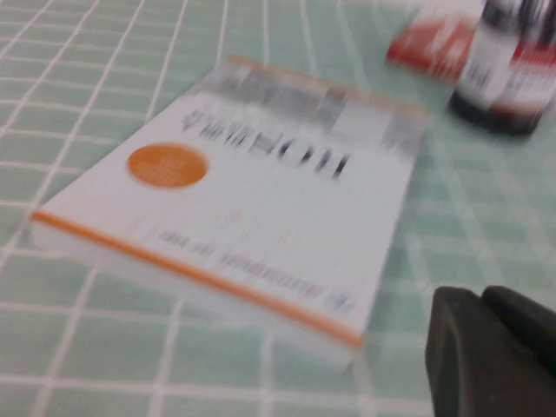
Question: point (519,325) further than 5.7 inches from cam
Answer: No

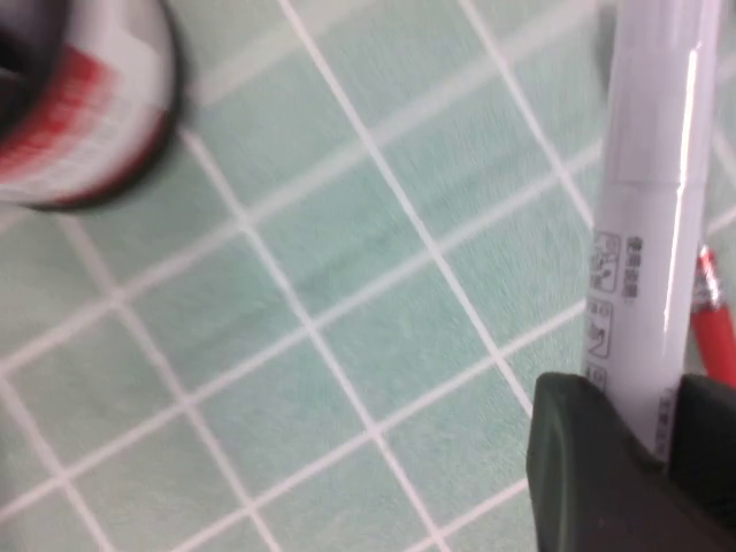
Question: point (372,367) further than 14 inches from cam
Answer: No

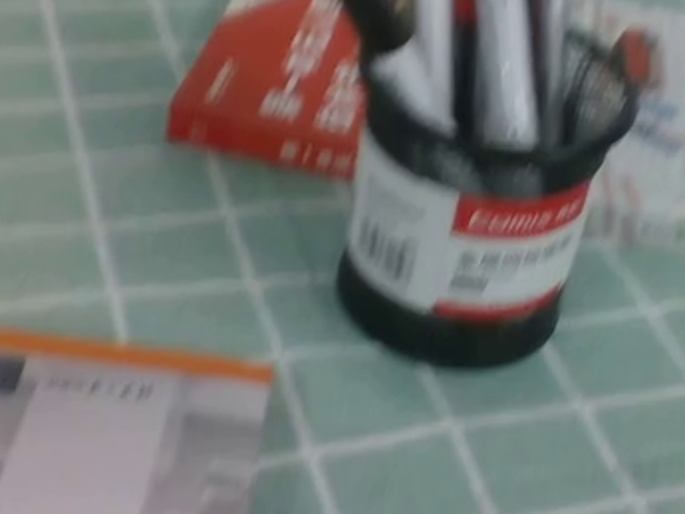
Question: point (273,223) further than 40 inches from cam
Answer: No

